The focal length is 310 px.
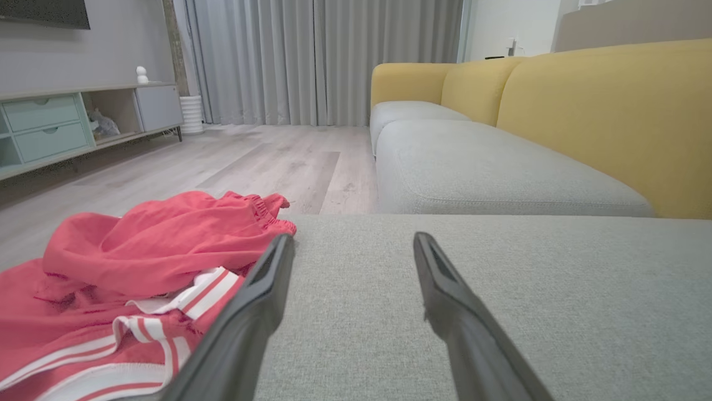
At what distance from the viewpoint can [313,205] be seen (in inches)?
55.90

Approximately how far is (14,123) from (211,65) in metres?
2.371

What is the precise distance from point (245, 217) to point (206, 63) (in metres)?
3.810

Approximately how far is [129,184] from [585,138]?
82.35 inches

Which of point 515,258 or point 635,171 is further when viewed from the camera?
point 635,171

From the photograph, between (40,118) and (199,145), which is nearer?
(40,118)

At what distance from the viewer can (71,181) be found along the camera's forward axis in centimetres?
170.4

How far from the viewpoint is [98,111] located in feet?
6.800

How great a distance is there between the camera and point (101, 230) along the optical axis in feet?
1.015

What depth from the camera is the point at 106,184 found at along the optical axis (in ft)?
5.428

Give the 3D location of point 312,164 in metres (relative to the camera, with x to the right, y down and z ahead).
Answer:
(-0.294, -0.242, 2.069)

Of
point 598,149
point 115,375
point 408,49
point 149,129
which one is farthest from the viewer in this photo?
point 408,49

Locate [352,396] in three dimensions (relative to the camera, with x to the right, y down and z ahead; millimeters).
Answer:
(-2, 125, 186)

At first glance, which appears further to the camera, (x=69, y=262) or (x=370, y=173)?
(x=370, y=173)

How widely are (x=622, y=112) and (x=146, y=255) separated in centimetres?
107.8

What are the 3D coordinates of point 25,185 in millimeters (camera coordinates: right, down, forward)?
(-1872, -90, 1630)

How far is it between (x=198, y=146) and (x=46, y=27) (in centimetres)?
113.5

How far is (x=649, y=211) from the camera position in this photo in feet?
2.149

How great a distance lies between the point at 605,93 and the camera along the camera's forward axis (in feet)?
2.851

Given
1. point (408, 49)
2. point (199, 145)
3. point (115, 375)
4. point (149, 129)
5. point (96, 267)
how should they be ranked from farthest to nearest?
point (408, 49) > point (199, 145) > point (149, 129) > point (96, 267) > point (115, 375)

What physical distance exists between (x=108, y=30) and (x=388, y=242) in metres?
3.012

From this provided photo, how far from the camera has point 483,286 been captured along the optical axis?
282mm

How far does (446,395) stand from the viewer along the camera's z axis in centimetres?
18.7
